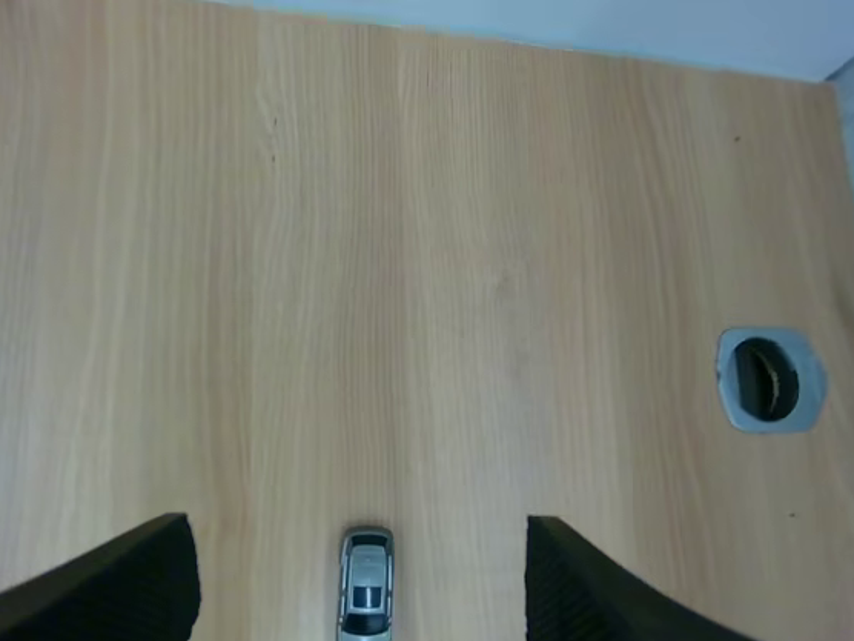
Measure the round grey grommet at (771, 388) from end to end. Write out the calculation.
Real span ~ 6.9 cm
Opposite edges: (771, 328), (771, 432)
Span in pixels = 432 - 328 = 104 px
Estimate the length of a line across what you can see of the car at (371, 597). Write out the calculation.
Real span ~ 2.5 cm
Opposite edges: (339, 596), (391, 598)
Span in pixels = sqrt((391 - 339)**2 + (598 - 596)**2) = 52 px
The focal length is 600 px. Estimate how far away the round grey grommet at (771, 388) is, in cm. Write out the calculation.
Depth = focal length * real span / span in pixels = 600 * 6.9 / 104 = 39.8 cm
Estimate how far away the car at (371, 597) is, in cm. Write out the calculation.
Depth = focal length * real span / span in pixels = 600 * 2.5 / 52 = 28.8 cm
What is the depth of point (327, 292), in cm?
33.1
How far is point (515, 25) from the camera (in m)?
0.371
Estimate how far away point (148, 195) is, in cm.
31.7
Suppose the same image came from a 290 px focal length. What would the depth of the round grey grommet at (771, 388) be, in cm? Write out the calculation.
Depth = focal length * real span / span in pixels = 290 * 6.9 / 104 = 19.2 cm
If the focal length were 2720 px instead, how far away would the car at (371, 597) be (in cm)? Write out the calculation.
Depth = focal length * real span / span in pixels = 2720 * 2.5 / 52 = 130.8 cm
